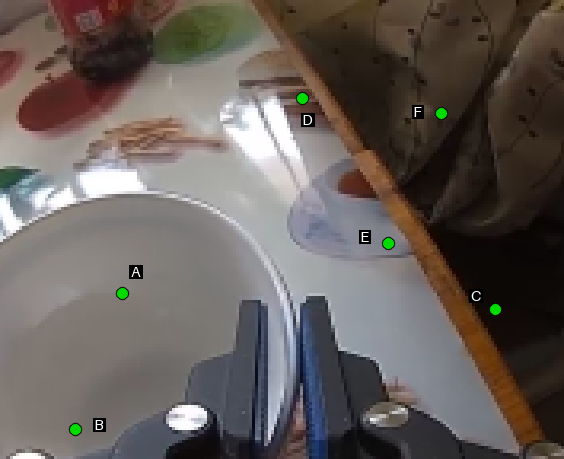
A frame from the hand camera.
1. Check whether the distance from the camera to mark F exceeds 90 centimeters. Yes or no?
no
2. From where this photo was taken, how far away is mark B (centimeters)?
15 centimeters
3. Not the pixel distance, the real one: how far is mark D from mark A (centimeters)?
17 centimeters
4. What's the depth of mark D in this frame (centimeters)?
28 centimeters
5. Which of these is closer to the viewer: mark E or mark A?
mark A
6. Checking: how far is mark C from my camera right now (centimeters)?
50 centimeters
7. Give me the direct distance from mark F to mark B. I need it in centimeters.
36 centimeters
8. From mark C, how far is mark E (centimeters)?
36 centimeters
